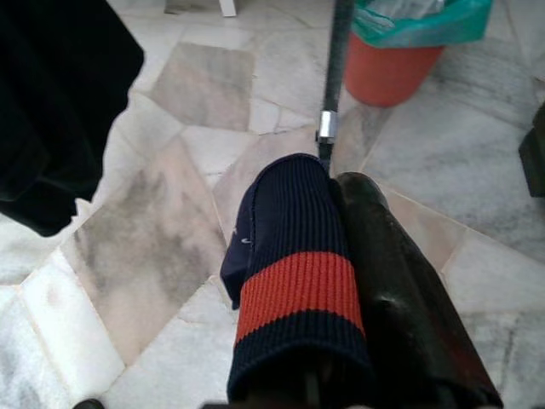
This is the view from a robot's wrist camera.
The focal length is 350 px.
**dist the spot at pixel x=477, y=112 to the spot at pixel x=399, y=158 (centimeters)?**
23.7cm

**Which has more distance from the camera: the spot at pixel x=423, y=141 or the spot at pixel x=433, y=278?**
the spot at pixel x=423, y=141

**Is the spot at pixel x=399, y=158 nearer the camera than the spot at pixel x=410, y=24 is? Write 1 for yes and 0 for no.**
0

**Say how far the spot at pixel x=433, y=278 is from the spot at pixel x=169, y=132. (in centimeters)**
86.8cm

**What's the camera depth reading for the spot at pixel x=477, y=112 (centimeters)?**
84.6cm

